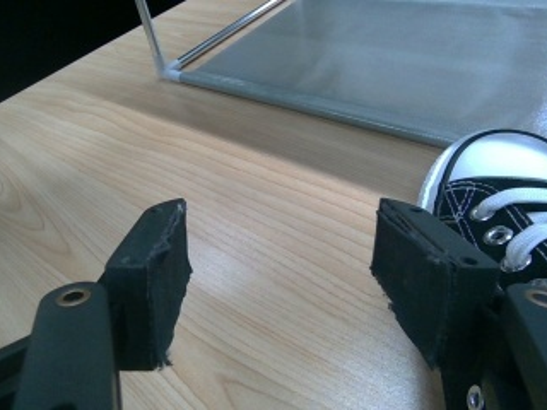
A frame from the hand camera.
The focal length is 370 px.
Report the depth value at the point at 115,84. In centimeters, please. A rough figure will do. 41
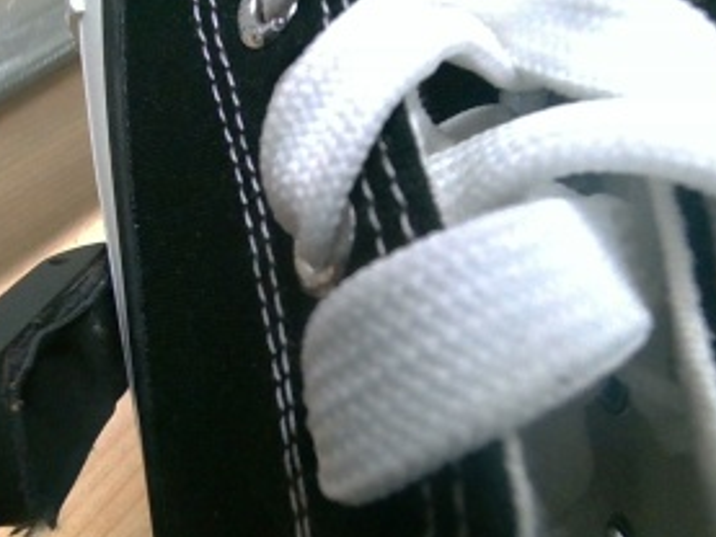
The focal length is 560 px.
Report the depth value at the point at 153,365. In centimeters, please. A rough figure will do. 8
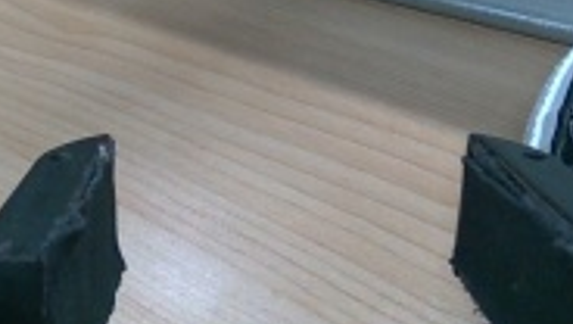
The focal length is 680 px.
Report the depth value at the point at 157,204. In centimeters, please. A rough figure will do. 24
